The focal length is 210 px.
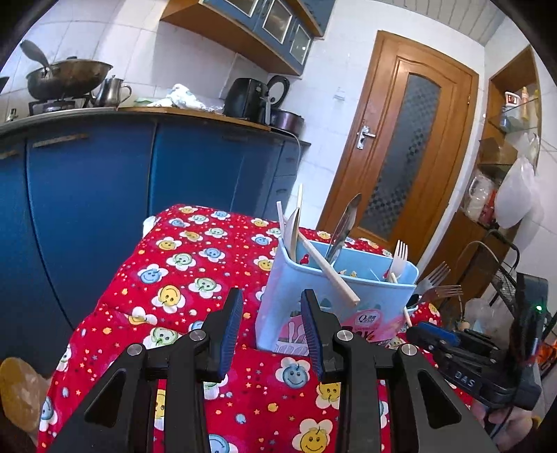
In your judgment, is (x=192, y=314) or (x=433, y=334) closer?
(x=433, y=334)

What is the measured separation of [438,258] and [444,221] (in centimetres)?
28.3

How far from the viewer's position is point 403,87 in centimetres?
102.4

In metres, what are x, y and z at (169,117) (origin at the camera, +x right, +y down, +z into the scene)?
(-0.300, -0.347, 0.495)

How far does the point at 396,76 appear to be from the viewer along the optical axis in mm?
1011

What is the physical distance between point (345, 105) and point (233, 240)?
1446 mm

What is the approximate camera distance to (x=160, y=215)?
1.445 ft

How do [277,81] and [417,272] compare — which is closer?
[417,272]

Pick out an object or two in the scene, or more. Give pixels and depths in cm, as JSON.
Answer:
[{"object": "red smiley tablecloth", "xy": [195, 278], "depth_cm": 27.0}, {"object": "wooden door", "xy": [400, 146], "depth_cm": 120.3}, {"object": "light blue utensil box", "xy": [279, 291], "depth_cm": 18.3}]

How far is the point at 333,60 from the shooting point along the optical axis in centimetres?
117.3

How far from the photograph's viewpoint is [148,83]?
2.326 feet

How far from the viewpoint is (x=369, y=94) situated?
115.7 centimetres

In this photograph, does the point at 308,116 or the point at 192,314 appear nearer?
the point at 192,314

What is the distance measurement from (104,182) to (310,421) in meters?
0.624

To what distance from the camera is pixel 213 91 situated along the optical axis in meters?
1.096

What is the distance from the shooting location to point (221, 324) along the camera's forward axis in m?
0.084

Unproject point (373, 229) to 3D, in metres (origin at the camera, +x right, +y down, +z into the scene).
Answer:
(0.743, -0.070, 1.480)

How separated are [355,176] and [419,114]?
0.696 meters
